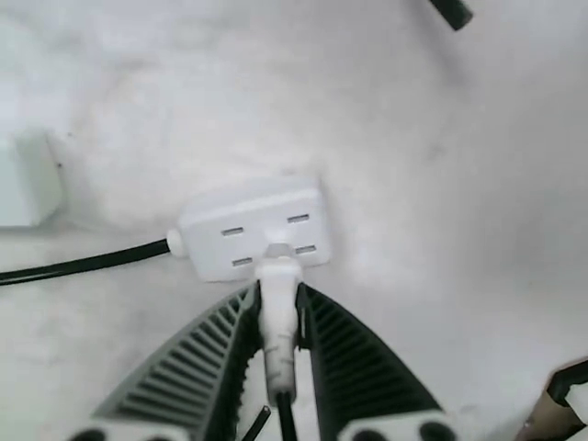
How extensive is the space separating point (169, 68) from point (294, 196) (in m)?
0.06

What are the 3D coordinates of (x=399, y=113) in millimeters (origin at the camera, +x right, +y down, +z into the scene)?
(37, -34, 137)

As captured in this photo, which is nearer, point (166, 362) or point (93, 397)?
point (166, 362)

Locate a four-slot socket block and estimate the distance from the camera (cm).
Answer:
(254, 228), 14.2 cm

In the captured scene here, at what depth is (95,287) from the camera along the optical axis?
0.548 feet

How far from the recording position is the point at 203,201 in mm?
145

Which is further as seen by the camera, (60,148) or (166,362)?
(60,148)

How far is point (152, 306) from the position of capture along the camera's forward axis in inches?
6.86

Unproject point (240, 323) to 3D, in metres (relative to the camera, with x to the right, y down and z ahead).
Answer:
(-0.012, 0.028, 0.109)

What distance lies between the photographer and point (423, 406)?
8.3cm

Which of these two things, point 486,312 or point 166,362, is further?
point 486,312

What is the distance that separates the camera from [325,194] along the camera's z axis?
15.0 centimetres

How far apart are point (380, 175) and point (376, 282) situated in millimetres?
48

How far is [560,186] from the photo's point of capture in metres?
0.16

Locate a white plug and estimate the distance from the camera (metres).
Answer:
(278,273), 0.126 metres

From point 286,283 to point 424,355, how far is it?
0.342 feet

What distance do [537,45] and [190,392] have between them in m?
0.14

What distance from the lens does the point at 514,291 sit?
179 millimetres

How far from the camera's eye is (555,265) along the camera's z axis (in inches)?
6.85
